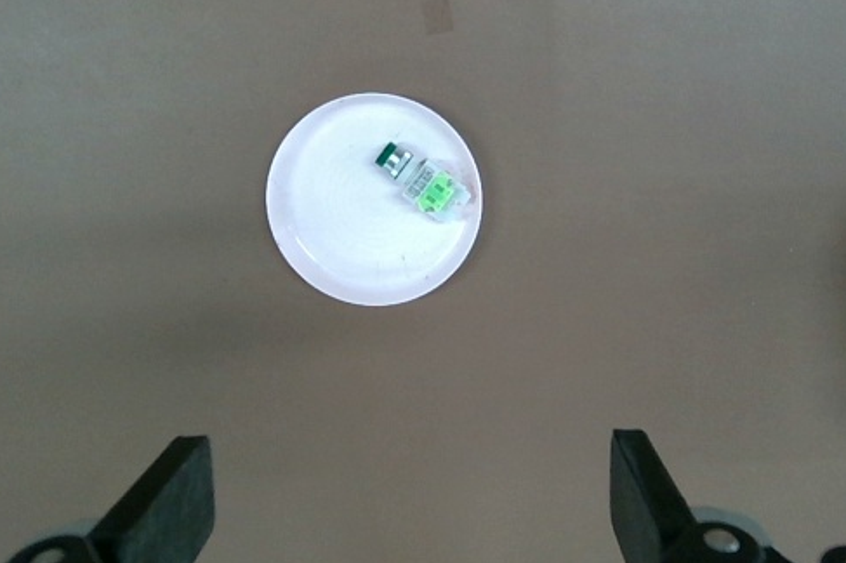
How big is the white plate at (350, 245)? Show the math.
Physical size: about 18.5 cm
Edges: (266, 200), (482, 200)
Size in the image = 482 - 266 = 216 px
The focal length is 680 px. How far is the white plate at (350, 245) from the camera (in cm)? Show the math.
Distance from the camera = focal length * physical size / size in the image = 680 * 18.5 / 216 = 58.2 cm
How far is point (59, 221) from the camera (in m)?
0.589
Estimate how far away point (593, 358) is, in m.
0.611
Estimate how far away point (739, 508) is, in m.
0.634
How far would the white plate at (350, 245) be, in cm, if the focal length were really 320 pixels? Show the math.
Distance from the camera = focal length * physical size / size in the image = 320 * 18.5 / 216 = 27.4 cm
